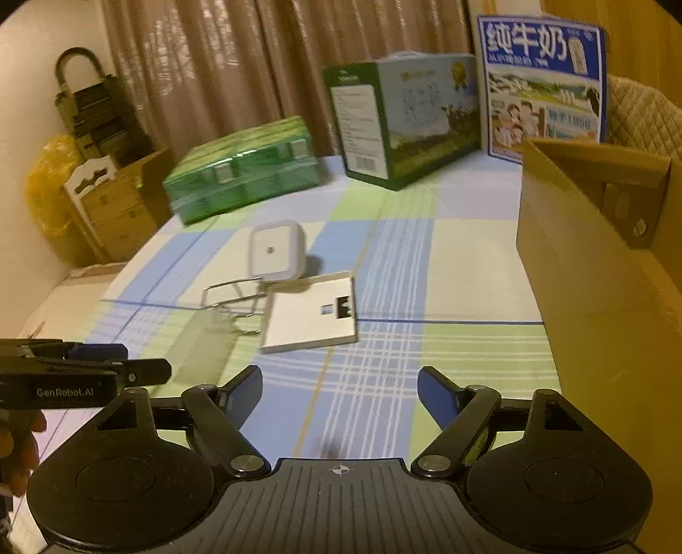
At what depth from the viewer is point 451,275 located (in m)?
0.308

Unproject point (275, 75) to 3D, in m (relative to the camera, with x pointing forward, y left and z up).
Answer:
(1.158, 0.288, 0.980)

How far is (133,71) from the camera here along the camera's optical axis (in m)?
1.216

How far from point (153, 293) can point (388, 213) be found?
34.3 centimetres

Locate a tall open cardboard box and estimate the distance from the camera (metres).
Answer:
(588, 273), 0.146 metres

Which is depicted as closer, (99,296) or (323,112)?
(99,296)

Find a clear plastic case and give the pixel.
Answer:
(205, 345)

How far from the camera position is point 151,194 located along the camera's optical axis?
996mm

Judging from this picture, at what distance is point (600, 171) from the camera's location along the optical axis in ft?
0.731

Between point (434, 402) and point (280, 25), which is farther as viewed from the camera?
point (280, 25)

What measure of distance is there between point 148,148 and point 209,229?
1642 millimetres

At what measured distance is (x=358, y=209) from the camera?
44.2 centimetres

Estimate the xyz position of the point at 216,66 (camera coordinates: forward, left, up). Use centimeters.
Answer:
(118.4, 60.6, 112.1)

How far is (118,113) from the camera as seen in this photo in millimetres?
1324

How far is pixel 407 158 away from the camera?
445 mm

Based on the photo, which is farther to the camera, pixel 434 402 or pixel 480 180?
pixel 480 180

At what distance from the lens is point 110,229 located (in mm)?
1058

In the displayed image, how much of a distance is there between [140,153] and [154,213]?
90.5cm

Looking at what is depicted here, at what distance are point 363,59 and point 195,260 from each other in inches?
46.78

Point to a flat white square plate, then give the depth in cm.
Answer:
(311, 315), 30.1 cm

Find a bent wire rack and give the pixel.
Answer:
[235, 303]
